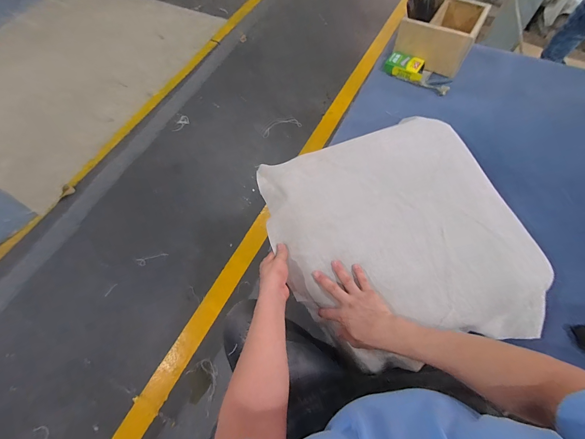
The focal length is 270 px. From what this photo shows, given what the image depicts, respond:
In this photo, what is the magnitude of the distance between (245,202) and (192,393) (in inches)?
41.74

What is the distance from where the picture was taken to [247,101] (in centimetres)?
196.3

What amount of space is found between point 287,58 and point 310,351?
2156 mm

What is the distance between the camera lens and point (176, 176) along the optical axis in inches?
67.51

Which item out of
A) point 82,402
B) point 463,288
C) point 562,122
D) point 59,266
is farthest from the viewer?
point 59,266

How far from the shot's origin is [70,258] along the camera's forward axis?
1.451 metres

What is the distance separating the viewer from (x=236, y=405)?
379 millimetres

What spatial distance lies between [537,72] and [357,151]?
658 mm

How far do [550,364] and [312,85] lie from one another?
200.1cm

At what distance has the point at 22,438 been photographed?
123.6 cm

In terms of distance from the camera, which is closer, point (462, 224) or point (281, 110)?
point (462, 224)

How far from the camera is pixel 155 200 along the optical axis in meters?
1.626

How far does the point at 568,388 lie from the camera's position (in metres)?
0.334

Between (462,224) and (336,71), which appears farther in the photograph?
(336,71)

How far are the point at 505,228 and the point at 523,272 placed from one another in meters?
0.095

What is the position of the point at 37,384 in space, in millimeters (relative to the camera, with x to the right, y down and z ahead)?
(-1178, 762, 1275)

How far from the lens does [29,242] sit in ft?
5.289

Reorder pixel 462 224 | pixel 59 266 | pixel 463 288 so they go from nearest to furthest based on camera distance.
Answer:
pixel 463 288
pixel 462 224
pixel 59 266

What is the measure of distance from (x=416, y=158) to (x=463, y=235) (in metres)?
0.213

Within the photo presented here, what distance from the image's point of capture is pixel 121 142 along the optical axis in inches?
72.38

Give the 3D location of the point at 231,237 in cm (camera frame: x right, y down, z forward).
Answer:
(-38.4, 11.5, 173.4)

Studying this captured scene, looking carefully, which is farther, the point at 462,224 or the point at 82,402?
the point at 82,402

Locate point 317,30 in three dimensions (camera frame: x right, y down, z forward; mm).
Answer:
(209, -1543, 2195)
